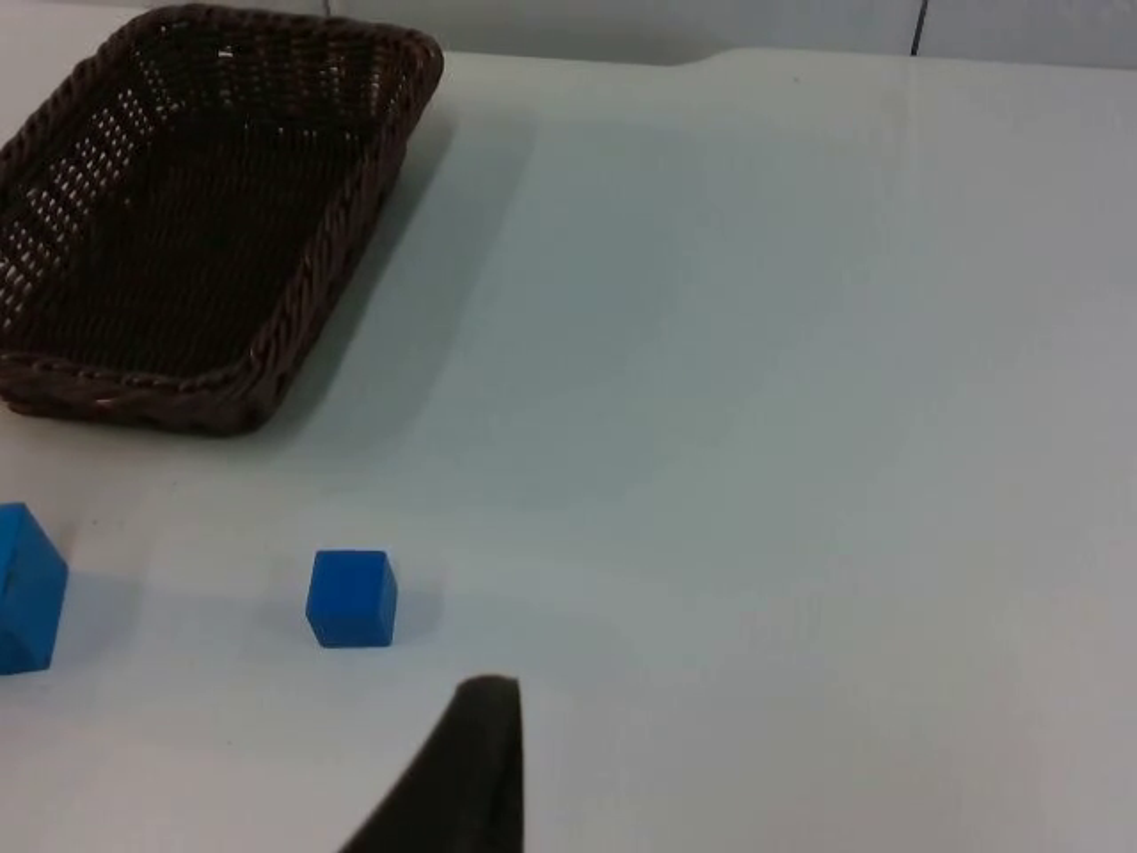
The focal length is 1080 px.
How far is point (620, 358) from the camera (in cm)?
55.1
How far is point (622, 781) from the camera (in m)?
0.412
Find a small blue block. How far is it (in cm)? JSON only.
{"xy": [350, 597], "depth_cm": 43.1}
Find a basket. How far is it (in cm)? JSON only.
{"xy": [347, 223], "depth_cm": 52.0}
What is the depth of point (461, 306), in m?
0.579
